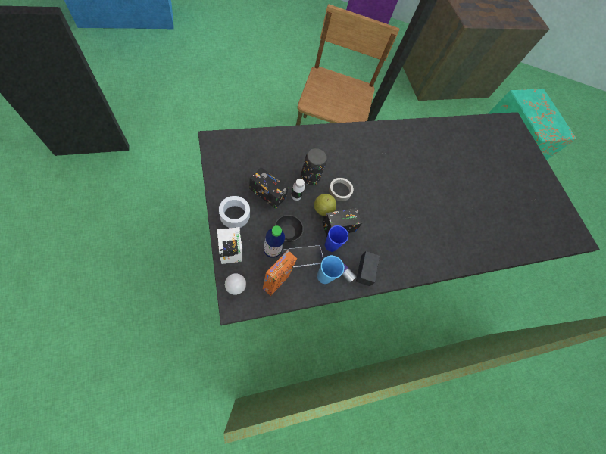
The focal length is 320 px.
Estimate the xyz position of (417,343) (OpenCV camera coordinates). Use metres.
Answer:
(0.693, 0.707, 1.948)

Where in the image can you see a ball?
(235,284)

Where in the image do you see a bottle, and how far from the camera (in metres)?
[273,241], 1.003 metres

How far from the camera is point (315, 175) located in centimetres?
119.4

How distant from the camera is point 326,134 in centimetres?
138.5

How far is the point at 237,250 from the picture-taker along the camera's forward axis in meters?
0.99

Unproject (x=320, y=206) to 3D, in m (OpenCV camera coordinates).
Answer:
(0.064, -0.072, 1.161)

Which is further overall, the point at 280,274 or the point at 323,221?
the point at 323,221

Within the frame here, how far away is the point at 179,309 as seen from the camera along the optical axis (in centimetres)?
180.7

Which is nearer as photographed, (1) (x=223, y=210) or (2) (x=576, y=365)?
(1) (x=223, y=210)

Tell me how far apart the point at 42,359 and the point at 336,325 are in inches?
60.20

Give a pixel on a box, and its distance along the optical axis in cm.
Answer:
[367, 268], 110.3 cm

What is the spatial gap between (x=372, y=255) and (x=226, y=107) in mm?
1850

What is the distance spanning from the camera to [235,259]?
1.07 metres

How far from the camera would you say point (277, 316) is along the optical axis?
1.88m

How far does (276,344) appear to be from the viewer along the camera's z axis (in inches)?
71.45

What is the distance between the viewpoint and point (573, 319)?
219.0cm

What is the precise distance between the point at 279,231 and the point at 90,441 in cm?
145.3

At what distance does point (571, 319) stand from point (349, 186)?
80.06 inches

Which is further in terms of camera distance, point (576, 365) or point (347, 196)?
point (576, 365)
